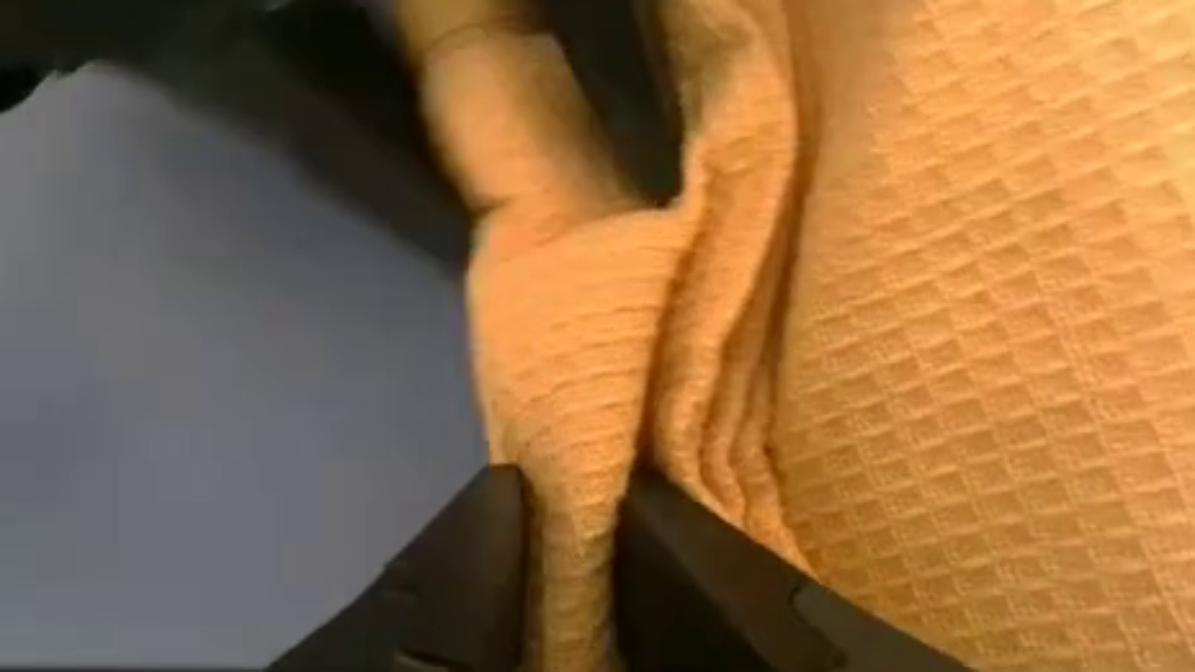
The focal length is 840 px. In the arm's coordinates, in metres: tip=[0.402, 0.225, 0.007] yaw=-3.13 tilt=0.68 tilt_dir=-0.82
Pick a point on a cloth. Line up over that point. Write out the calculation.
Cloth: at (943, 336)
Where the gripper would land: (571, 492)
Error right in the image ≈ 0.044 m
Error up in the image ≈ 0.019 m
Image right, in the arm's axes = (cos(yaw), sin(yaw)) = (cos(-3.13), sin(-3.13)) = (-1.000, -0.012)
Image up, in the arm's axes = (-sin(yaw), cos(yaw)) = (0.012, -1.000)
Move = error right × image right + error up × image up = 0.044 × (-1.000, -0.012) + 0.019 × (0.012, -1.000) = (-0.044, -0.020) m
Goal = tip + move = (0.402, 0.225) + (-0.044, -0.020) = (0.358, 0.205) m
Distance to move = √((-0.044)² + (-0.020)²) = 0.048 m
Lined up already (within 0.02 m)? 0.048 ≥ 0.02, so no
